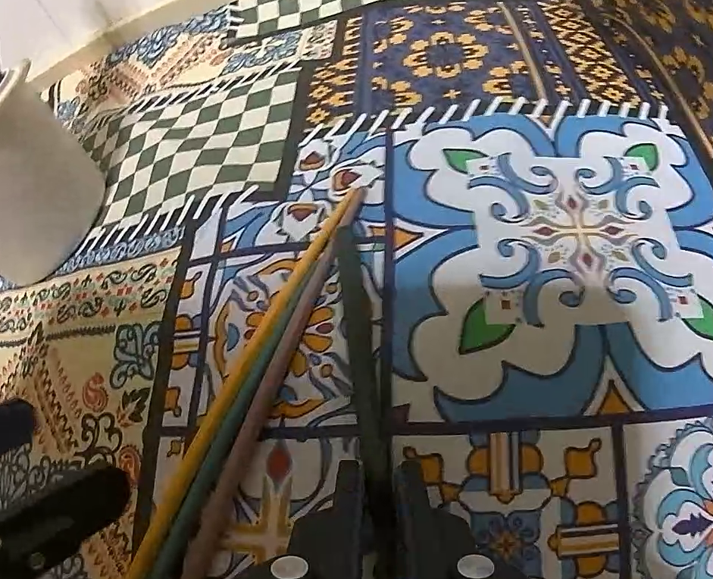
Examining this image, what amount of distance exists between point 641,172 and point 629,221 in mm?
28

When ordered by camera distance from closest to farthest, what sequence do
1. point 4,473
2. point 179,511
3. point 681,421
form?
point 681,421 → point 179,511 → point 4,473

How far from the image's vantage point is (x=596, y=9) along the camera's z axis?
21.7cm

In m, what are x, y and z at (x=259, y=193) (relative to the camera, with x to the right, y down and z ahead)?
(-0.040, -0.041, 0.191)

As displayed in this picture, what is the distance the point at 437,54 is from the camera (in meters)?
0.220

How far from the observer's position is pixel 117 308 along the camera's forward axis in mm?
184

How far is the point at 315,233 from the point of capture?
17.1cm

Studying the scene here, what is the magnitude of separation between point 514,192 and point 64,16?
377 mm

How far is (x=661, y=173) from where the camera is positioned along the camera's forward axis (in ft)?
0.501

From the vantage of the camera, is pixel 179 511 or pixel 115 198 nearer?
pixel 179 511

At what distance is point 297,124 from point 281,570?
0.192 metres

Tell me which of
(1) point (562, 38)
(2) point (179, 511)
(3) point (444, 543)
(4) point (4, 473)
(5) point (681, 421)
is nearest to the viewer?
(3) point (444, 543)

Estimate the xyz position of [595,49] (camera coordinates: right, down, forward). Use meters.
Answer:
(0.123, -0.133, 0.202)

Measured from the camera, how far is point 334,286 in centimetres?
15.8

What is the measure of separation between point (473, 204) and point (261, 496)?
12.1cm

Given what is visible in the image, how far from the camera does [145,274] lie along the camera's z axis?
0.189 m

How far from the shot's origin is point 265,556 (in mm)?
118

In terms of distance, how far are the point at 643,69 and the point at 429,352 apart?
0.625 feet

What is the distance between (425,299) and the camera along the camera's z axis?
0.479ft

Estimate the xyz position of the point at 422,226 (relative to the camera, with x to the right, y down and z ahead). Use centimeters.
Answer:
(2.3, -2.2, 16.2)

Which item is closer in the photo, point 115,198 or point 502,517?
point 502,517

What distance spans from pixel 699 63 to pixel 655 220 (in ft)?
0.302

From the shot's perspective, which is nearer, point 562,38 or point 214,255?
point 214,255
